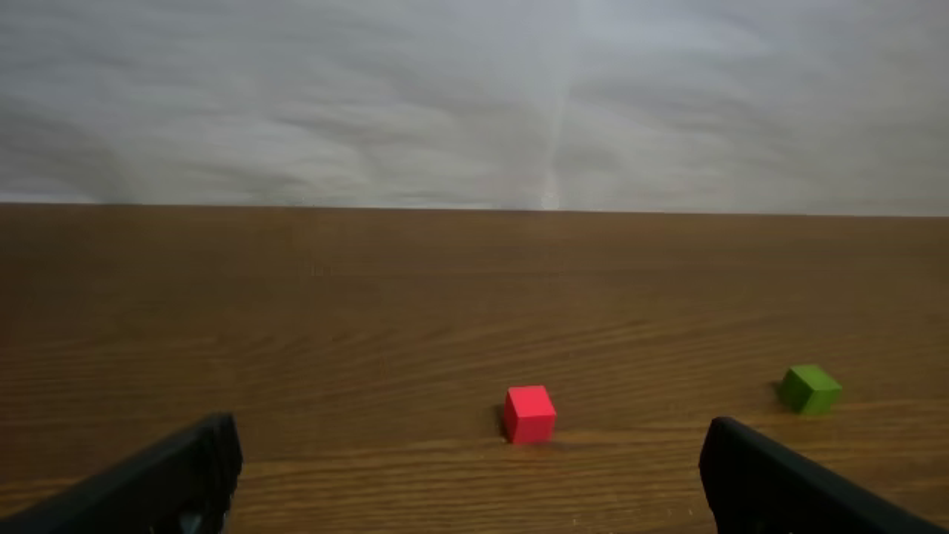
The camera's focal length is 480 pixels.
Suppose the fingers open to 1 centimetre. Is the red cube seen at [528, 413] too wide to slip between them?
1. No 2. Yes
2
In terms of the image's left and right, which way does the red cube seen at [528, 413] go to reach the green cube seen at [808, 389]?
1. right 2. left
1
